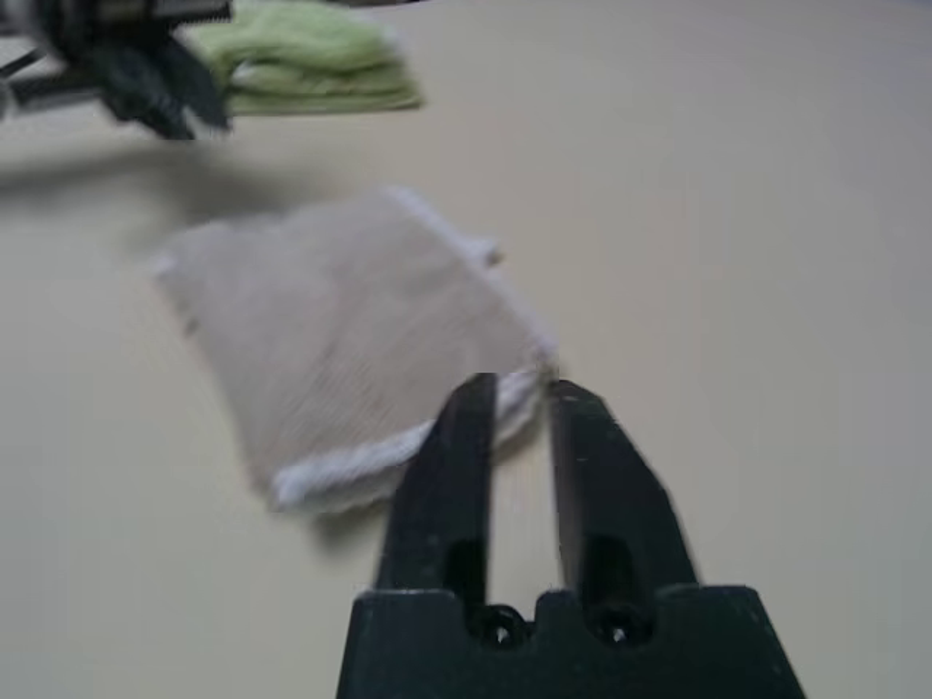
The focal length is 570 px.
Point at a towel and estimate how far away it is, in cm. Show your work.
Position in the image: (338, 319)
Edge pixels: (225, 391), (491, 269)
Apparent span = sqrt((491 - 225)^2 + (391 - 269)^2) = 293 px
Real span ≈ 14.4 cm
Distance from the camera = focal length * real span / apparent span = 570 * 14.4 / 293 = 28.0 cm
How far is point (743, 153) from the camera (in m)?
0.467
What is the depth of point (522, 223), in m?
0.366
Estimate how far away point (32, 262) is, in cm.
31.5
